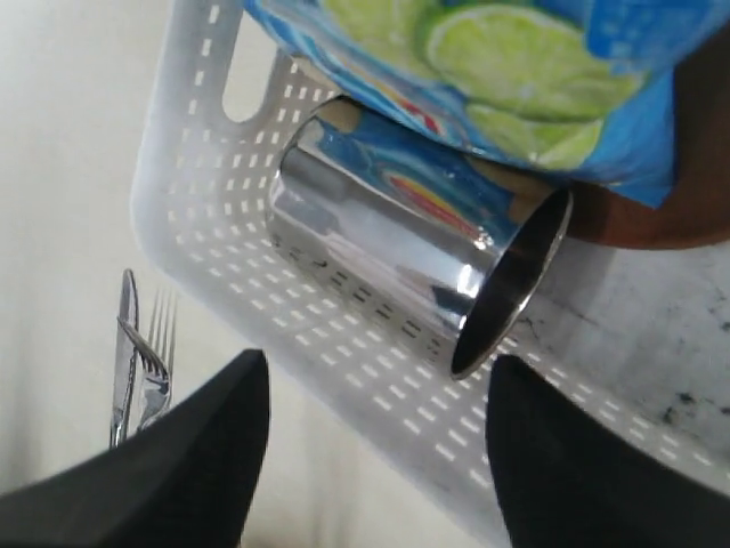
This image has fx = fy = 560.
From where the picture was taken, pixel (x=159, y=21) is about 11.7 inches away.
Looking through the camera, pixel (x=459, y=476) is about 5.5 inches away.
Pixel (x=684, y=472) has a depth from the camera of 7.2 inches.
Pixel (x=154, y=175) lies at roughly 7.2 inches from the camera.
